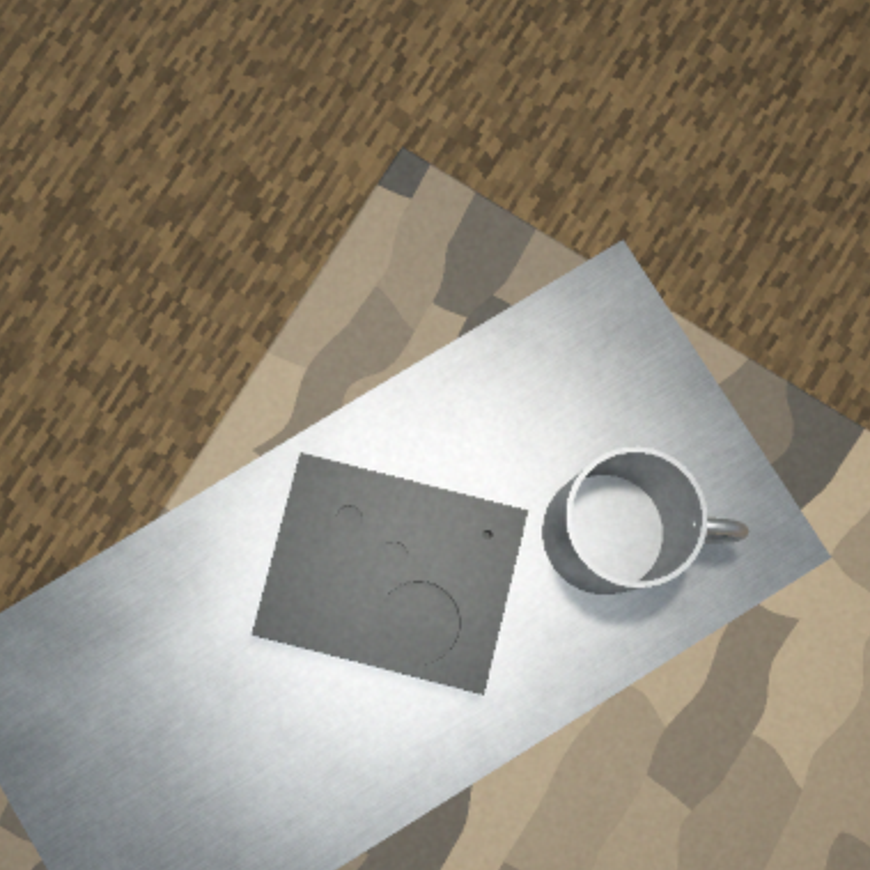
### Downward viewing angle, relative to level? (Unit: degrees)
79 deg

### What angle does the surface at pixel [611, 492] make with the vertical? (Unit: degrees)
90 deg

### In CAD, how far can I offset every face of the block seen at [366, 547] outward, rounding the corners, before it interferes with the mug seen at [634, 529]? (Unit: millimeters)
13 millimetres

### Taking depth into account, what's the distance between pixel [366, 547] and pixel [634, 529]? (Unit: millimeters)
181 millimetres

